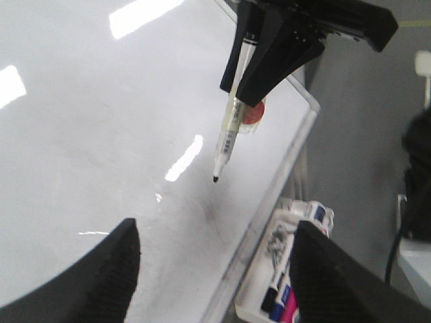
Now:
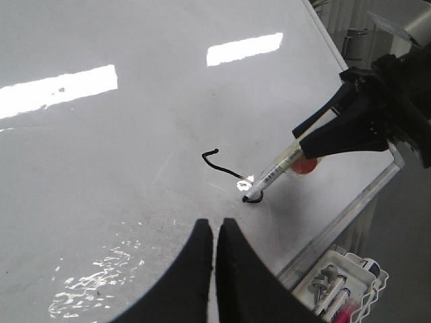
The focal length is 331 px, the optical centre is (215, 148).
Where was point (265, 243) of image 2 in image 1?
[205, 245]
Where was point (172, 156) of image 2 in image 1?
[76, 196]
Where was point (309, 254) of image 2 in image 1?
[251, 236]
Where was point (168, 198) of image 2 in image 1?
[83, 245]
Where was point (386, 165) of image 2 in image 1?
[304, 115]
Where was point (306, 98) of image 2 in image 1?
[211, 76]
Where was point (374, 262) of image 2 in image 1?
[318, 205]
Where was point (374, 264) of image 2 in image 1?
[319, 208]
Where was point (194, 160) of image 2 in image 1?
[105, 189]
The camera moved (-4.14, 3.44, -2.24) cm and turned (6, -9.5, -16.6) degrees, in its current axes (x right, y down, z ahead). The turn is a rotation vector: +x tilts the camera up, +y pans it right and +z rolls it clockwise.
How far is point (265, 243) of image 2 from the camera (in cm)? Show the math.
In image 1: (205, 245)
Lens distortion: small
With the camera's turn undone = (205, 245) rotated by (-6, 9.5, 16.6) degrees = (226, 285)
Shift in y = 285 - 243 = 42 px
Pixels from centre = 285 - 148 = 137 px
Depth = (focal length * move down - pixels from centre * move ahead) / shift = (331 * 3.44 - 137 * (-2.24)) / 42 = (1138.64 - (-306.88)) / 42 = 1445.52 / 42 = 34.4 cm
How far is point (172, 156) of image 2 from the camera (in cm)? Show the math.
In image 1: (76, 196)
Lens distortion: small
With the camera's turn undone = (76, 196) rotated by (-6, 9.5, 16.6) degrees = (123, 195)
Shift in x = 123 - 172 = -49 px
Pixels from centre = 123 - 215 = -92 px
Depth = (focal length * move right - pixels from centre * move ahead) / shift = (331 * (-4.14) - (-92) * (-2.24)) / (-49) = (-1370.34 - 206.08) / (-49) = -1576.42 / (-49) = 32.2 cm
